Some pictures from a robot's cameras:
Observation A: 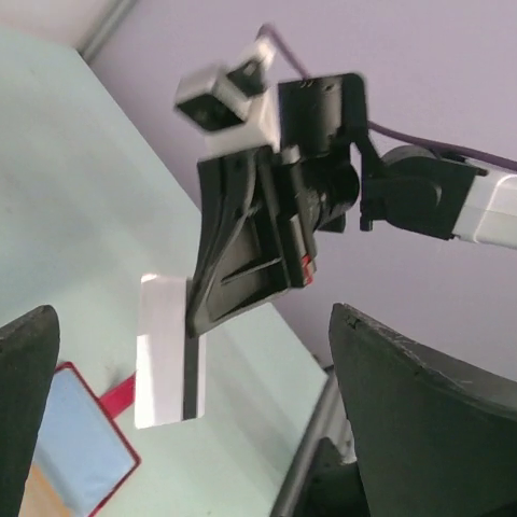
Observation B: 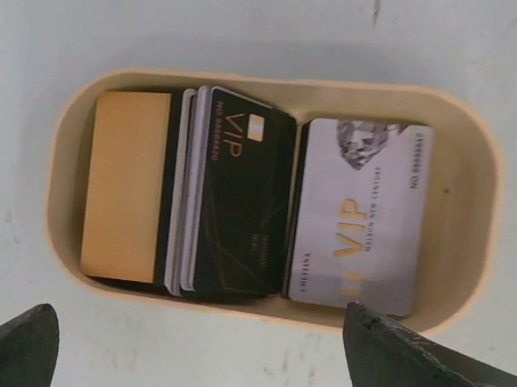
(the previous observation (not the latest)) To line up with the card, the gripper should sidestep left.
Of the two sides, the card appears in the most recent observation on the right.
